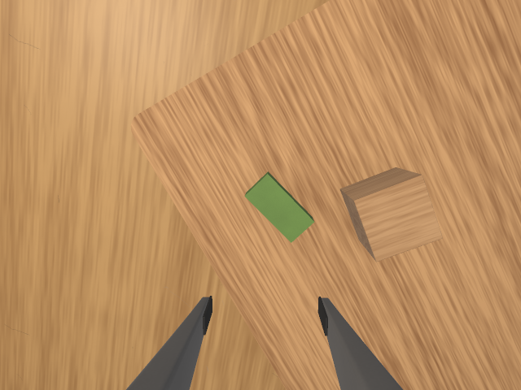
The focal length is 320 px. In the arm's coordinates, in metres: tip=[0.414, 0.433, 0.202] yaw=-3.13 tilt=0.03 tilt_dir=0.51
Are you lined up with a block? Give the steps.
Block: pixel (279, 207)
Spot straight below the gripper: (269, 219)
Offset right in the image ≈ 0.010 m
Offset up in the image ≈ 0.012 m
Image right, in the arm's axes = (cos(yaw), sin(yaw)) = (cos(-3.13), sin(-3.13)) = (-1.000, -0.012)
Image up, in the arm's axes = (-sin(yaw), cos(yaw)) = (0.012, -1.000)
Move = offset right × image right + offset up × image up = 0.010 × (-1.000, -0.012) + 0.012 × (0.012, -1.000) = (-0.010, -0.012) m
Target = tip + move = (0.414, 0.433) + (-0.010, -0.012) = (0.404, 0.421) m
Length of the move = √((-0.010)² + (-0.012)²) = 0.016 m
Lined up (within 0.02 m)? 0.016 < 0.02, so yes
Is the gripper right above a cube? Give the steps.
Cube: pixel (391, 213)
Spot straight below the gripper: (269, 219)
Offset right in the image ≈ 0.099 m
Offset up in the image ≈ 0.018 m
Image right, in the arm's axes = (cos(yaw), sin(yaw)) = (cos(-3.13), sin(-3.13)) = (-1.000, -0.012)
Image up, in the arm's axes = (-sin(yaw), cos(yaw)) = (0.012, -1.000)
Move = offset right × image right + offset up × image up = 0.099 × (-1.000, -0.012) + 0.018 × (0.012, -1.000) = (-0.099, -0.019) m
Target = tip + move = (0.414, 0.433) + (-0.099, -0.019) = (0.315, 0.414) m
Length of the move = √((-0.099)² + (-0.019)²) = 0.101 m
Lined up (within 0.02 m)? 0.101 ≥ 0.02, so no
